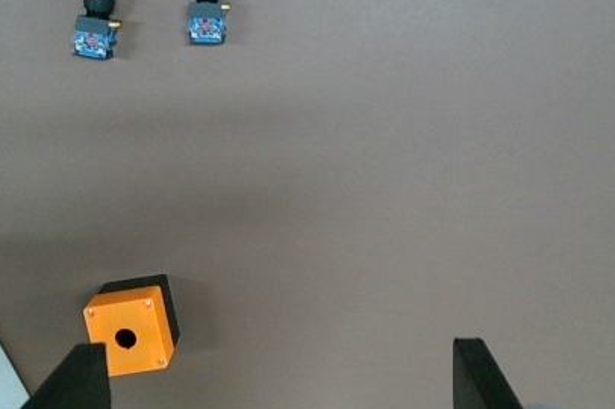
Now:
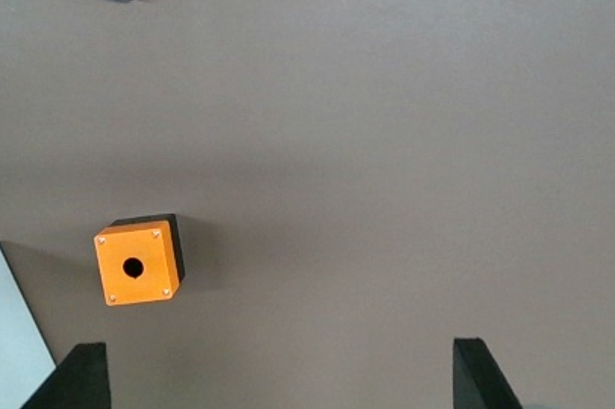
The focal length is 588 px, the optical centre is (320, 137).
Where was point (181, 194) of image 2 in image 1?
[171, 254]
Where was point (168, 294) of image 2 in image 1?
[163, 363]
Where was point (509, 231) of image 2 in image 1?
[509, 277]
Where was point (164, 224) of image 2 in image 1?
[155, 291]
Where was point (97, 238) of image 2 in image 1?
[86, 310]
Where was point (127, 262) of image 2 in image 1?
[120, 333]
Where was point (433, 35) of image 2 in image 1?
[427, 84]
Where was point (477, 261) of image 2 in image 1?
[477, 308]
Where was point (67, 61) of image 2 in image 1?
[45, 123]
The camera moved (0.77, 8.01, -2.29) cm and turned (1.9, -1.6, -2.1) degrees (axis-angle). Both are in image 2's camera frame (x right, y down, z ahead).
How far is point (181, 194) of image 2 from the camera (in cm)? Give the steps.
Same point in image 1: (171, 254)
Lens distortion: small
Corrected for the turn = (171, 254) rotated by (-1.9, 1.6, 2.1) degrees = (183, 268)
Disparity in y = 268 - 194 = 74 px
Pixels from centre = 268 - 137 = 131 px
Depth = (focal length * move down - pixels from centre * move ahead) / disparity = (588 * 8.01 - 131 * (-2.29)) / 74 = (4709.88 - (-299.99)) / 74 = 5009.87 / 74 = 67.7 cm
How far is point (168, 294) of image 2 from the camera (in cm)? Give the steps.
Same point in image 1: (163, 363)
Lens distortion: small
Corrected for the turn = (163, 363) rotated by (-1.9, 1.6, 2.1) degrees = (170, 378)
Disparity in y = 378 - 294 = 84 px
Pixels from centre = 378 - 137 = 241 px
Depth = (focal length * move down - pixels from centre * move ahead) / disparity = (588 * 8.01 - 241 * (-2.29)) / 84 = (4709.88 - (-551.89)) / 84 = 5261.77 / 84 = 62.6 cm
